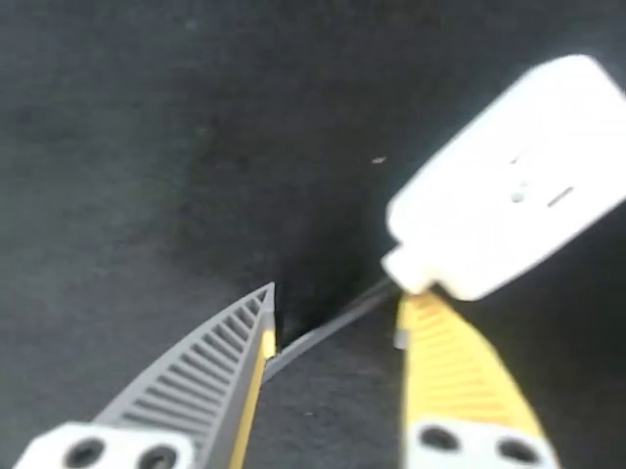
How much distance separates the camera from the block at (509, 210)? (Unit: inches) -> 3.5 in
What depth would a depth sensor at the camera report for the spot at pixel (130, 57)? (Unit: inches) -> 3.9 in
How far is the spot at pixel (518, 21) from where the picture was taken? (Unit: inches) -> 3.5 in
Give me the range from the camera to the spot at pixel (381, 28). (Unit: inches) -> 3.6 in
What's the depth to the spot at pixel (601, 152)? (Unit: inches) -> 3.3 in
distance camera the spot at pixel (355, 337)
(Unit: inches) -> 4.4 in
What distance separates the spot at pixel (343, 224) from the camera? (Unit: inches) -> 4.1 in
